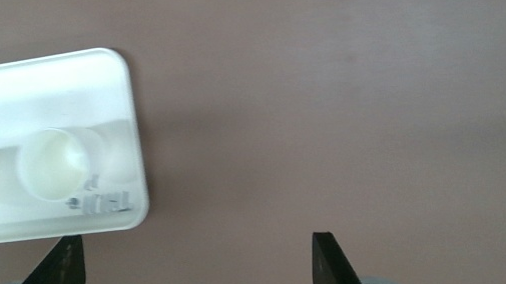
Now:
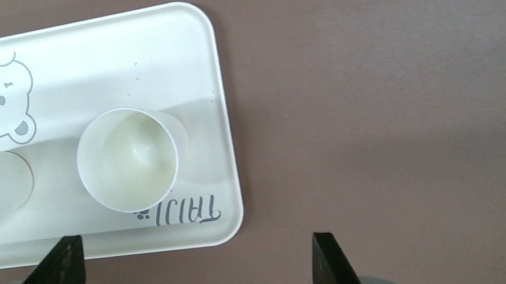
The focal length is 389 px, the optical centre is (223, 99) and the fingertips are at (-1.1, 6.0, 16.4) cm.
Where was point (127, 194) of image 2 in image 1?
[57, 191]
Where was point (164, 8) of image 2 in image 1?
[90, 52]
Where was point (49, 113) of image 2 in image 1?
[4, 127]
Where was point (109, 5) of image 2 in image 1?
[51, 46]
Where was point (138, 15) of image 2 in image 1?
[71, 56]
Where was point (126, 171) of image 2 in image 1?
[58, 174]
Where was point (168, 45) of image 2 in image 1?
[94, 78]
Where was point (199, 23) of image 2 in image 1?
[116, 63]
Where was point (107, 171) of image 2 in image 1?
[43, 173]
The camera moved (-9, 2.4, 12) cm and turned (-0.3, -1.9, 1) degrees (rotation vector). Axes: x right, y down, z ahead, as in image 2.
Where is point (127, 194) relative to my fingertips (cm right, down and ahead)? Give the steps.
Same point in image 1: (57, 191)
Lens distortion: small
Corrected for the turn = (57, 191) rotated by (0.3, 1.9, -1) degrees = (74, 190)
Shift in x = 74 - 127 = -53 px
Pixels from centre = 74 - 223 = -149 px
Depth = (focal length × move right - pixels from centre × move ahead) / shift = (389 × (-9) - (-149) × 12) / (-53) = (-3501 - (-1788)) / (-53) = -1713 / (-53) = 32.3 cm
Right of the camera = (x - centre x) × depth / focal length = (127 - 223) × 32.3 / 389 = -8.0 cm
Down from the camera = (y - centre y) × depth / focal length = (194 - 99) × 32.3 / 389 = 7.9 cm
From the fingertips = (right, down, depth) - fingertips = (-8.0, 7.9, 32.3) - (-1.1, 6.0, 16.4) = (-6.9, 1.9, 15.9) cm
Between the fingers? no
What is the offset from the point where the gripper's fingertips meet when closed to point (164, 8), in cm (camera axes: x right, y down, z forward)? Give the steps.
Same point in image 1: (90, 52)
Lens distortion: small
Corrected for the turn = (90, 52) rotated by (0.3, 1.9, -1) degrees = (103, 53)
Shift in x = 103 - 164 = -61 px
Pixels from centre = 103 - 223 = -120 px
Depth = (focal length × move right - pixels from centre × move ahead) / shift = (389 × (-9) - (-120) × 12) / (-61) = (-3501 - (-1440)) / (-61) = -2061 / (-61) = 33.8 cm
Right of the camera = (x - centre x) × depth / focal length = (164 - 223) × 33.8 / 389 = -5.1 cm
Down from the camera = (y - centre y) × depth / focal length = (8 - 99) × 33.8 / 389 = -7.9 cm
From the fingertips = (right, down, depth) - fingertips = (-5.1, -7.9, 33.8) - (-1.1, 6.0, 16.4) = (-4.0, -13.9, 17.4) cm
Between the fingers? no
